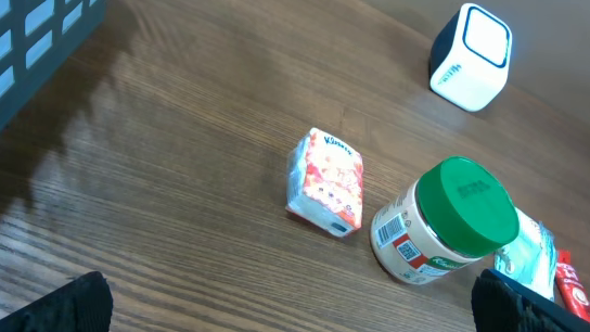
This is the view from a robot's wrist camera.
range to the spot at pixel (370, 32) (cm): 51.0
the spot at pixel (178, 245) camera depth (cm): 21.7
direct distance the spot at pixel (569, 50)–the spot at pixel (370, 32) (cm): 35.6
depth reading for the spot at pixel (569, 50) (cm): 58.1
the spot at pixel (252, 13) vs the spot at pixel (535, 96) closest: spot at pixel (252, 13)
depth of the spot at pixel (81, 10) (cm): 22.8
